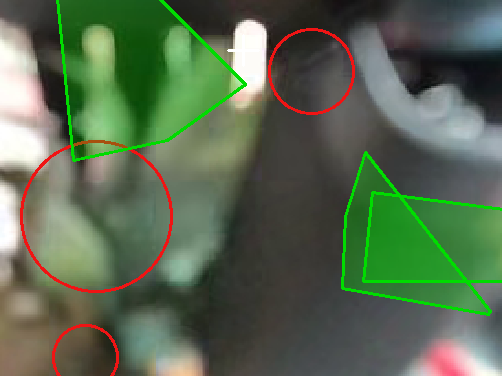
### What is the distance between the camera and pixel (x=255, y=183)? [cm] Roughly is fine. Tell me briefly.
The distance from the camera to pixel (x=255, y=183) is 6 cm.

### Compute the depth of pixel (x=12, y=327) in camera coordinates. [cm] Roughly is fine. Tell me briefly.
From where the picture was taken, pixel (x=12, y=327) is about 8 cm away.

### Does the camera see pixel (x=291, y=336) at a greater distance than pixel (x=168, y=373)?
No

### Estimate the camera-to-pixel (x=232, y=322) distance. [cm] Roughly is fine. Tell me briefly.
From the viewpoint of this photo, pixel (x=232, y=322) is 7 cm away.

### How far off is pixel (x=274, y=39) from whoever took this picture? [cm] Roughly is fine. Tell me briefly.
Relative to the camera, pixel (x=274, y=39) sits at a depth of 7 cm.

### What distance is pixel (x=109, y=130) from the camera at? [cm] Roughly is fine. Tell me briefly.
The estimated depth of pixel (x=109, y=130) from the camera is 8 cm.

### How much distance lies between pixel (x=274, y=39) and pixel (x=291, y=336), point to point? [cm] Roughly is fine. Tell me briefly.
In the real scene, pixel (x=274, y=39) and pixel (x=291, y=336) are separated by 4 cm, point to point.

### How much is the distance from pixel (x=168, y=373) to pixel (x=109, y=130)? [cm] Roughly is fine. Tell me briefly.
The Euclidean distance from pixel (x=168, y=373) to pixel (x=109, y=130) measures 5 cm.

